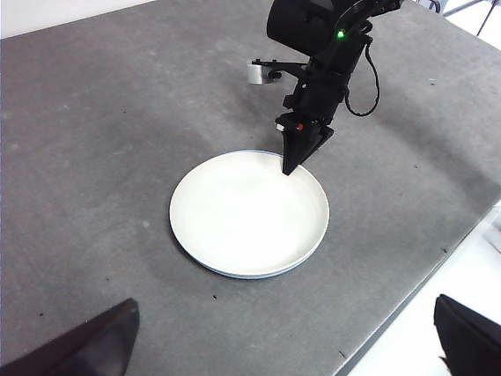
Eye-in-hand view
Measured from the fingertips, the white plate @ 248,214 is 42.1 cm away.
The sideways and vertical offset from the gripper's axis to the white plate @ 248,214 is 5.5 cm left and 12.2 cm down.
